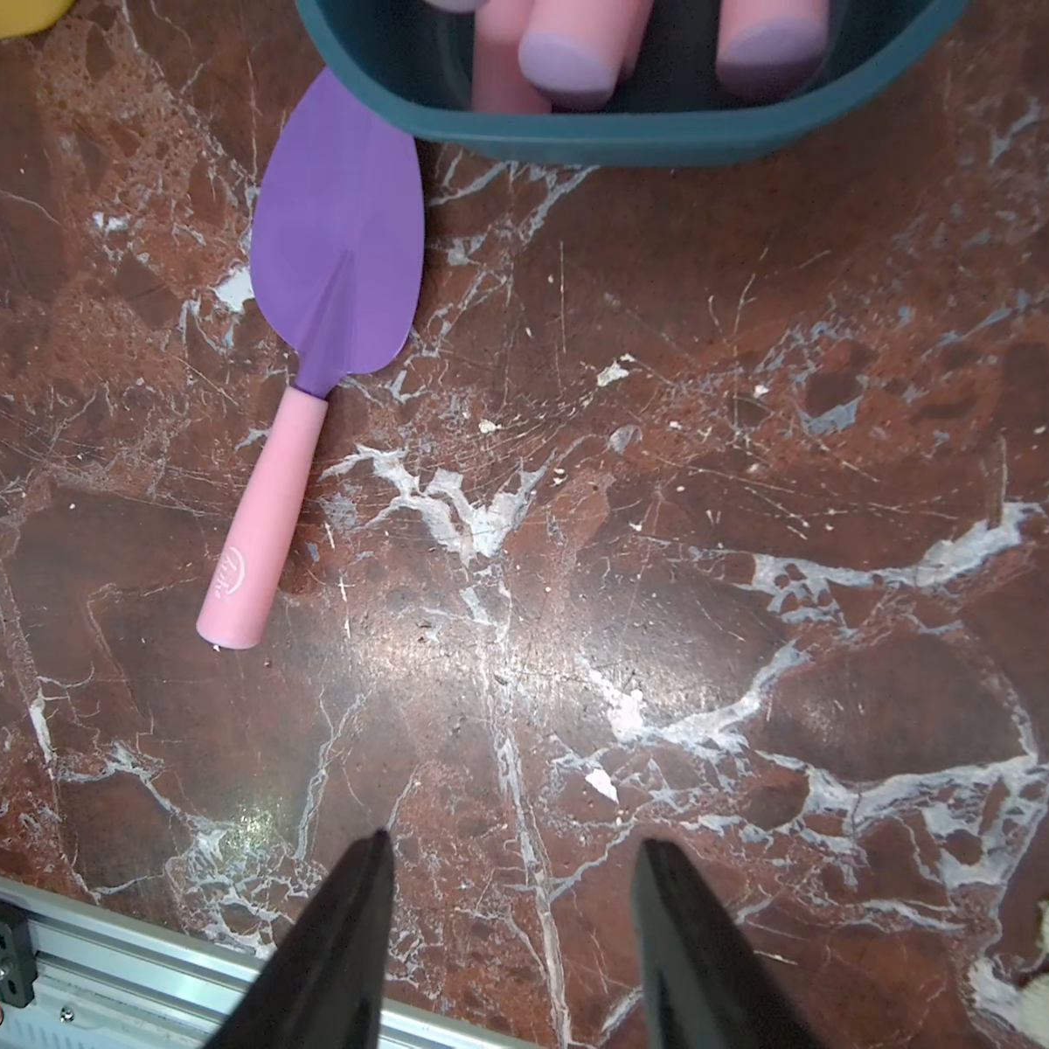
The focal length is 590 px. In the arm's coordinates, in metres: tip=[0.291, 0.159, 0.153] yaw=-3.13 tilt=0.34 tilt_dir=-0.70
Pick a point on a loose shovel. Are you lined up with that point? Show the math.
Loose shovel: at (339, 254)
Spot straight below the gripper: (612, 573)
Gap right in the image ~ -0.107 m
Gap up in the image ~ 0.112 m
Image right, in the arm's axes = (cos(yaw), sin(yaw)) = (cos(-3.13), sin(-3.13)) = (-1.000, -0.012)
Image up, in the arm's axes = (-sin(yaw), cos(yaw)) = (0.012, -1.000)
Move = gap right * image right + gap up * image up = -0.107 * (-1.000, -0.012) + 0.112 * (0.012, -1.000) = (0.108, -0.111) m
Target = tip + move = (0.291, 0.159) + (0.108, -0.111) = (0.399, 0.048) m
Distance to move = sqrt(0.108**2 + (-0.111)**2) = 0.155 m
Lined up (within 0.02 m)? 0.155 >= 0.02, so no
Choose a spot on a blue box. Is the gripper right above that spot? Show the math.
Blue box: at (643, 128)
Spot straight below the gripper: (612, 573)
Gap right in the image ~ 0.009 m
Gap up in the image ~ 0.123 m
Image right, in the arm's axes = (cos(yaw), sin(yaw)) = (cos(-3.13), sin(-3.13)) = (-1.000, -0.012)
Image up, in the arm's axes = (-sin(yaw), cos(yaw)) = (0.012, -1.000)
Move = gap right * image right + gap up * image up = 0.009 * (-1.000, -0.012) + 0.123 * (0.012, -1.000) = (-0.008, -0.123) m
Target = tip + move = (0.291, 0.159) + (-0.008, -0.123) = (0.283, 0.036) m
Distance to move = sqrt((-0.008)**2 + (-0.123)**2) = 0.123 m
Lined up (within 0.02 m)? 0.123 >= 0.02, so no
